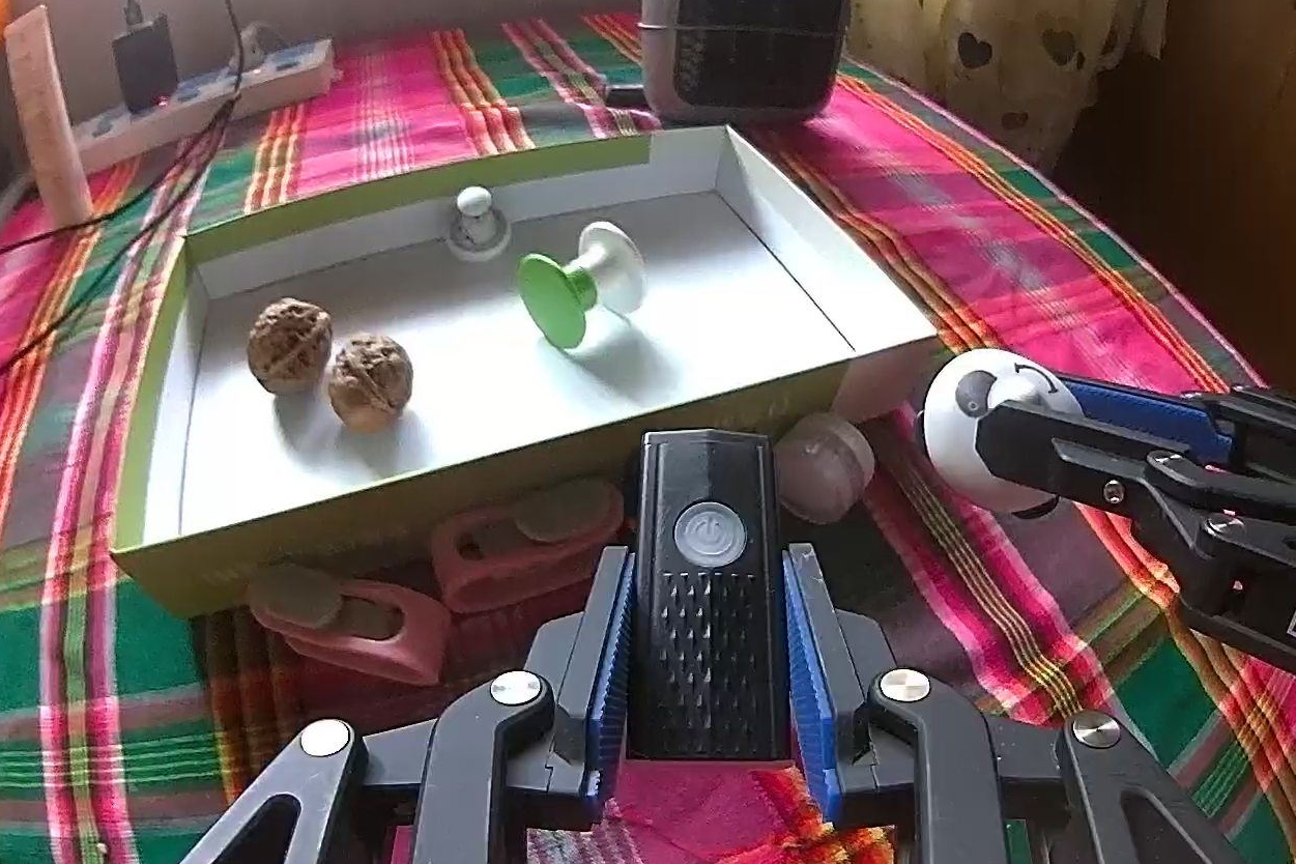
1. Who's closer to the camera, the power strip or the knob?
knob
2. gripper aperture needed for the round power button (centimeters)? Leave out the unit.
1.3
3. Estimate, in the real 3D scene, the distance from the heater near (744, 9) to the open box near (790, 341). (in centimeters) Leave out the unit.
20.0
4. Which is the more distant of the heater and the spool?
heater
